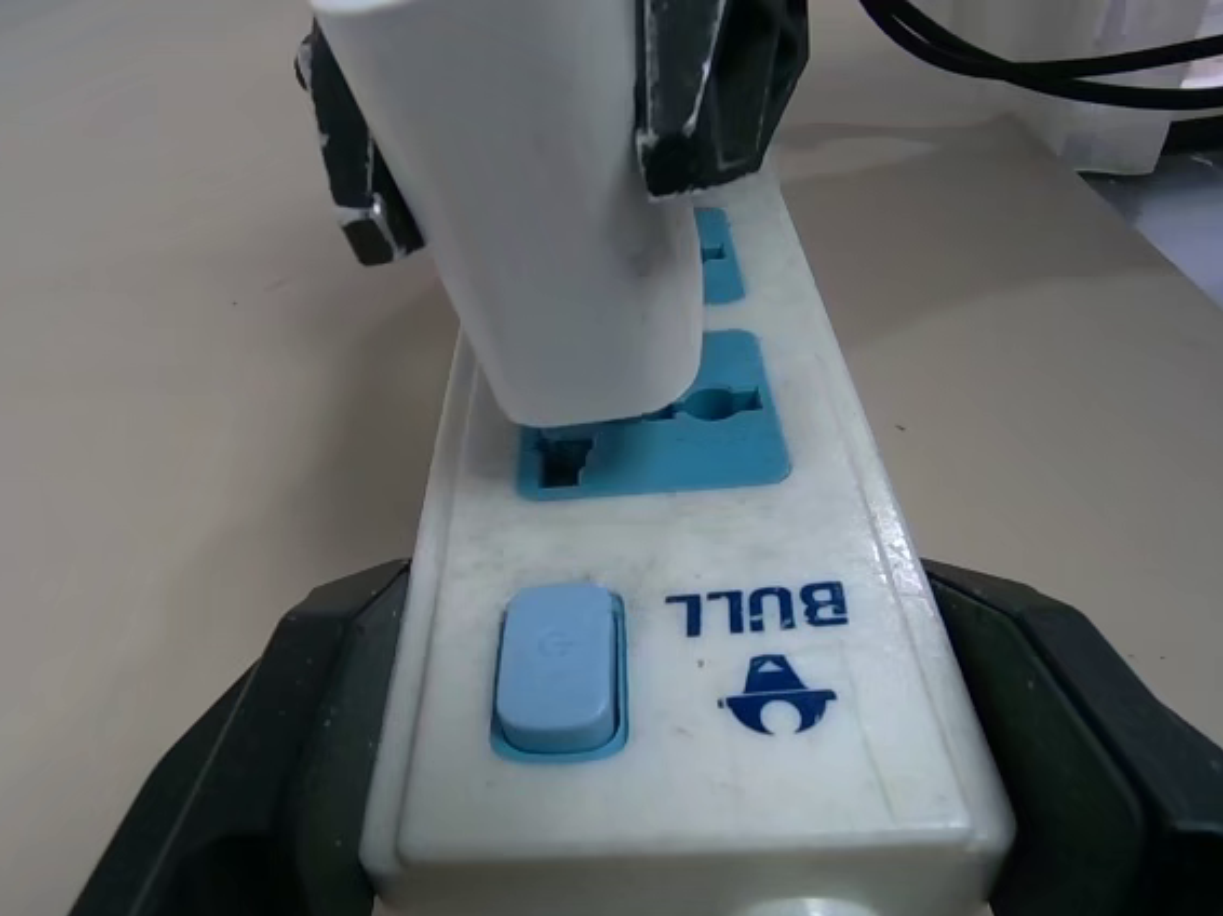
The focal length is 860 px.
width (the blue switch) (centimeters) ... 1.2
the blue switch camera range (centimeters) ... 8.1
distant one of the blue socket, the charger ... blue socket
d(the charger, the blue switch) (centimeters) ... 4.2
